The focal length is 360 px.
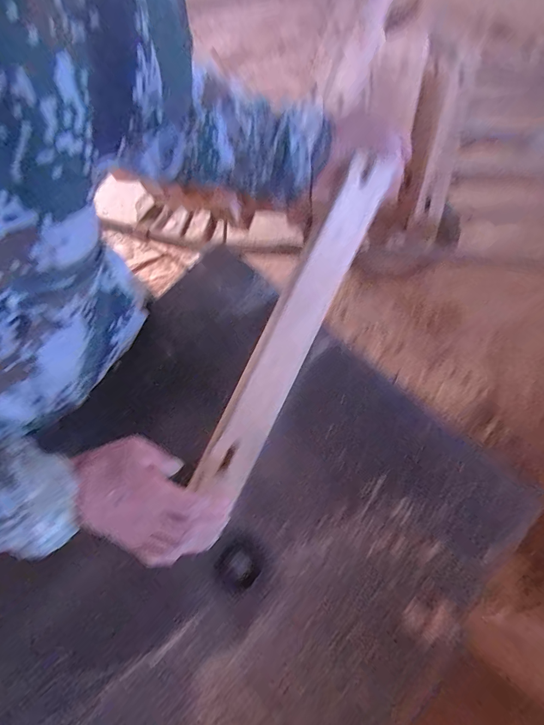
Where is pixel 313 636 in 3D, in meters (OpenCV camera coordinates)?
(0.048, 0.318, 0.418)

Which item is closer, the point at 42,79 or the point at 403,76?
the point at 42,79

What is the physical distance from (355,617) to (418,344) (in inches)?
48.65

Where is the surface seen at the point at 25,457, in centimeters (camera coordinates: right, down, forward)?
(-21.7, 8.4, 31.6)

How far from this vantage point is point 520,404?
1317mm

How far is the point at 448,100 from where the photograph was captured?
87.6cm

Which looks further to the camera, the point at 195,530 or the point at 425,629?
the point at 425,629

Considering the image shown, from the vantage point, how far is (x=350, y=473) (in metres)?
0.467

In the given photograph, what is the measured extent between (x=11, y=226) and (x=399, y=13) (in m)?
2.369

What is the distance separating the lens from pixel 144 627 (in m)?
0.429

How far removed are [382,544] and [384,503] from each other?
0.047m

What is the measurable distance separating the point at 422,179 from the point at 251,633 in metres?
0.883

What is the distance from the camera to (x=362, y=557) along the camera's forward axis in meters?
0.436

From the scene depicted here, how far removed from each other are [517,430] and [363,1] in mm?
1326

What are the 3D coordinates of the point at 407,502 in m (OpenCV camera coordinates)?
(0.170, 0.175, 0.451)

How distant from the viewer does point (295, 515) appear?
453 mm

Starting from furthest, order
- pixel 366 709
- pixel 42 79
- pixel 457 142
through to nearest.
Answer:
pixel 457 142 > pixel 366 709 > pixel 42 79

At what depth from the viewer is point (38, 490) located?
307 millimetres

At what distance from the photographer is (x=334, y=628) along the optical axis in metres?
0.419

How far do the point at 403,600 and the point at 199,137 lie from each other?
56.1 cm

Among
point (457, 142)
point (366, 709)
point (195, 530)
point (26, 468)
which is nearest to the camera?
point (26, 468)

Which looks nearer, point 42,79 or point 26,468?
point 42,79

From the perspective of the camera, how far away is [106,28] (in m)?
0.201
